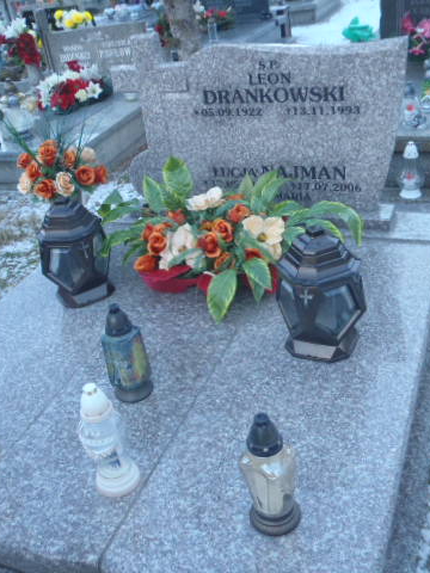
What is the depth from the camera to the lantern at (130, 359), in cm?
148.6
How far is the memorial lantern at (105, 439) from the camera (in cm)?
135.6
